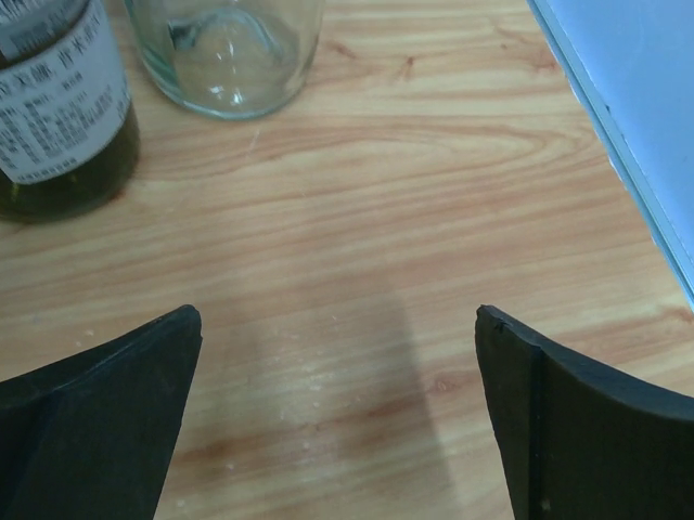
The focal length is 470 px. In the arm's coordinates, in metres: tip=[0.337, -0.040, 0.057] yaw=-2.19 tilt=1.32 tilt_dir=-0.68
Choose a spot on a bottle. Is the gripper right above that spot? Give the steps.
Bottle: at (20, 130)
Where the gripper would land: (317, 351)
Gap right in the image ≈ -0.098 m
Gap up in the image ≈ 0.046 m
Image right, in the arm's axes = (cos(yaw), sin(yaw)) = (cos(-2.19), sin(-2.19)) = (-0.580, -0.814)
Image up, in the arm's axes = (-sin(yaw), cos(yaw)) = (0.814, -0.580)
Move = gap right * image right + gap up * image up = -0.098 * (-0.580, -0.814) + 0.046 * (0.814, -0.580) = (0.094, 0.053) m
Goal = tip + move = (0.337, -0.040) + (0.094, 0.053) = (0.431, 0.013) m
Distance to move = sqrt(0.094^2 + 0.053^2) = 0.108 m
Lined up (within 0.02 m)? 0.108 >= 0.02, so no
